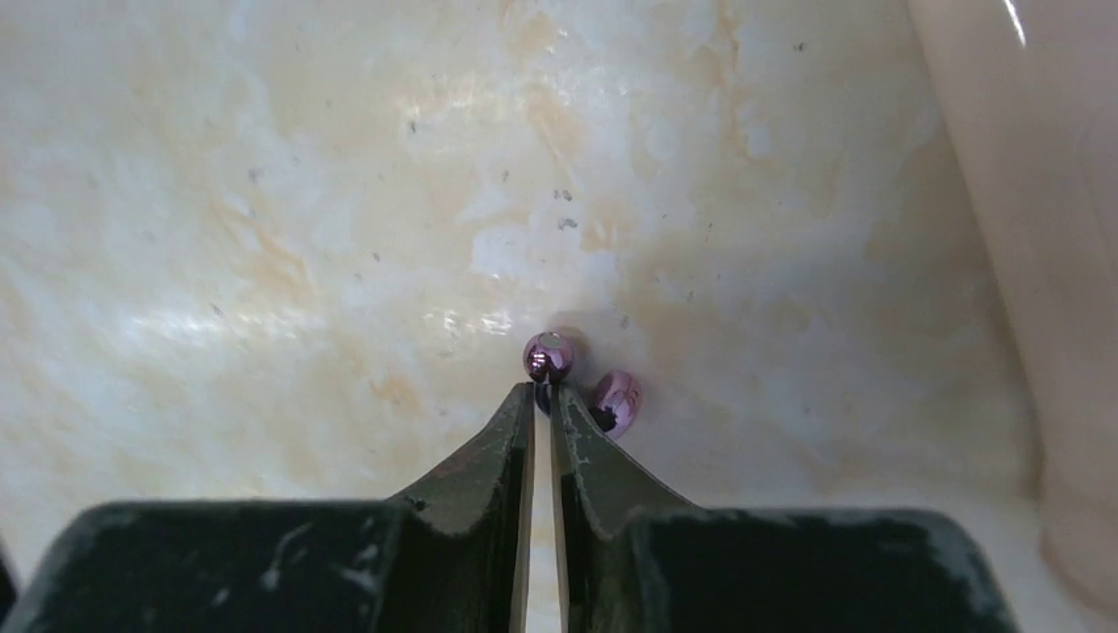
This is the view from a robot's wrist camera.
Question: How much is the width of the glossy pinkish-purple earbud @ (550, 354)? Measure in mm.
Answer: Around 13 mm

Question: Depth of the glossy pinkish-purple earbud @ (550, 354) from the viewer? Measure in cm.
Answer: Around 14.5 cm

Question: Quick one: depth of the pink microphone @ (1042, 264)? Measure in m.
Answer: Around 0.094 m

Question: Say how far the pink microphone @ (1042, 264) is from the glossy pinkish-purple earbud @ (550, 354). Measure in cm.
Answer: Around 9.9 cm

